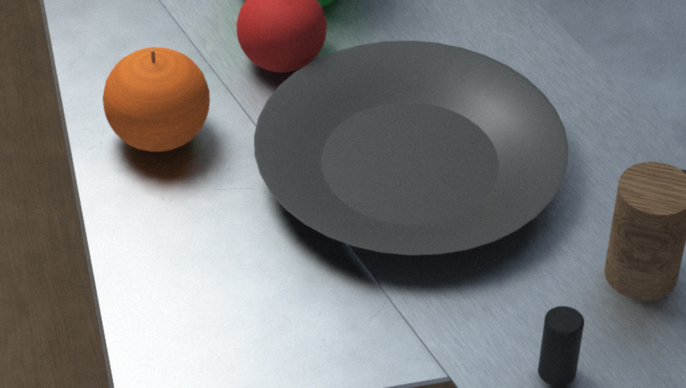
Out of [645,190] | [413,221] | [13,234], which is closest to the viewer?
[645,190]

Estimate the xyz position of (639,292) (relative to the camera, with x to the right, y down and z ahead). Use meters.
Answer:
(0.191, 0.063, 1.193)

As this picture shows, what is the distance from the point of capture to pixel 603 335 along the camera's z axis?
3.858 ft

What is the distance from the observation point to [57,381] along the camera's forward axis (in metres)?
2.243

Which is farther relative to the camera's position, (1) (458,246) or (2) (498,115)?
(2) (498,115)

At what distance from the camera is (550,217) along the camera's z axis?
125.1cm

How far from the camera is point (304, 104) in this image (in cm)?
130.8

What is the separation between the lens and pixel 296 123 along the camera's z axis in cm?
129.6

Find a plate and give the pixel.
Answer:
(411, 147)

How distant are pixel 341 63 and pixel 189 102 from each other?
0.132 meters

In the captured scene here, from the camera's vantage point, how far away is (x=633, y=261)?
1.177m

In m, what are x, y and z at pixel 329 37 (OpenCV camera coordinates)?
(-0.010, -0.117, 1.384)

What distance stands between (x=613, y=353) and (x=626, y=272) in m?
0.056

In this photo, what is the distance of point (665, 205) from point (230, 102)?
1.133ft

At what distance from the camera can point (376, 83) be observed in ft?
4.369

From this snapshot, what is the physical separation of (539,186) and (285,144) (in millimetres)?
177

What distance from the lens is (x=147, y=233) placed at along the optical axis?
1.239 meters

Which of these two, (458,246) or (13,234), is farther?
(13,234)
